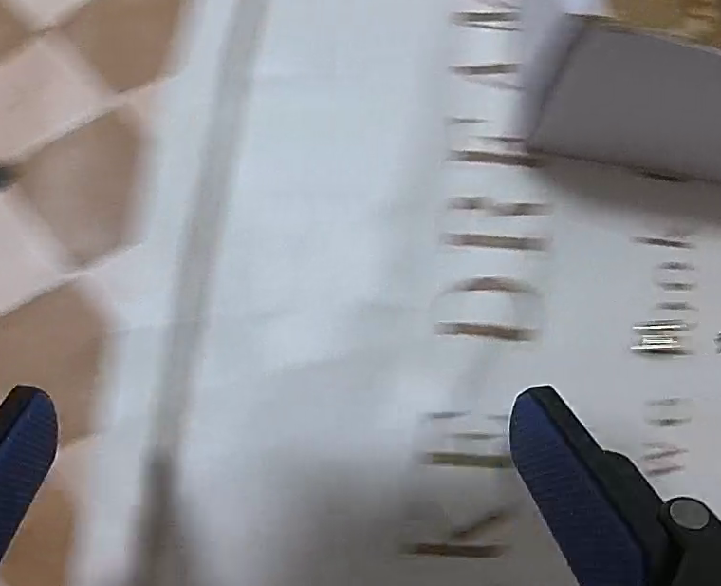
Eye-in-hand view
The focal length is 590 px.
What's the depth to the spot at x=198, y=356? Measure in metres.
0.17
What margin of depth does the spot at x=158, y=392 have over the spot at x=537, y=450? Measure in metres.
0.05
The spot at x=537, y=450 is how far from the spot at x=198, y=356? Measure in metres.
0.10
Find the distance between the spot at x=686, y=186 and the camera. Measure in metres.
0.18
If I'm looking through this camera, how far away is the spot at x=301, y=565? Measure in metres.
0.16
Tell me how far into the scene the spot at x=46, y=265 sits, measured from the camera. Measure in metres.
0.17
